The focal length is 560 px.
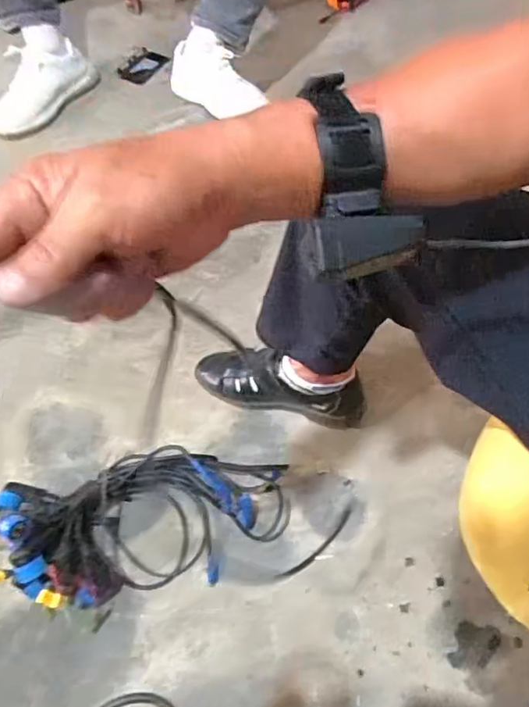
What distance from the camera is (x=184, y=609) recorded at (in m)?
0.776

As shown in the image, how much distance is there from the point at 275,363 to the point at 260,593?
0.308 m

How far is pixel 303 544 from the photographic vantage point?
791 mm

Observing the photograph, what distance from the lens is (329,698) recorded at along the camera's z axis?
0.693 m

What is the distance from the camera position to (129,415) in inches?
36.57

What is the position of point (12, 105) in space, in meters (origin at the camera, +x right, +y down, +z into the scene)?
(-0.457, -0.478, 1.198)

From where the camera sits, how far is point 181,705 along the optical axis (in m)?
0.722

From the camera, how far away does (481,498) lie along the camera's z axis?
56.2cm

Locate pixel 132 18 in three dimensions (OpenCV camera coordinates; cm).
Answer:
(-29.8, -83.0, 147.4)

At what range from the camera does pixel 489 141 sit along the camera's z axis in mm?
293

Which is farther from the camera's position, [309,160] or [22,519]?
[22,519]

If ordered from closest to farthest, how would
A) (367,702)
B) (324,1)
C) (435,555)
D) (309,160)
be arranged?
(309,160) < (367,702) < (435,555) < (324,1)

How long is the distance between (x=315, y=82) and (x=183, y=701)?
71.5 centimetres

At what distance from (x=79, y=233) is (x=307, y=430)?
0.641m

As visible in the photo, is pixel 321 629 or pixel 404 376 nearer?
pixel 321 629

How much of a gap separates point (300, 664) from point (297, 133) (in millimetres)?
662

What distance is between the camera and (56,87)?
1233 millimetres

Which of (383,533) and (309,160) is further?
(383,533)

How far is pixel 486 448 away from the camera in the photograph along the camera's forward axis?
1.893ft

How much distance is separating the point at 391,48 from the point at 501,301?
1173 millimetres

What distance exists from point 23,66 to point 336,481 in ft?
3.291

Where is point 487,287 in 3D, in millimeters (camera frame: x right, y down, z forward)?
(193, -56, 445)

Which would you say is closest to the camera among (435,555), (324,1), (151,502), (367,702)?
(367,702)
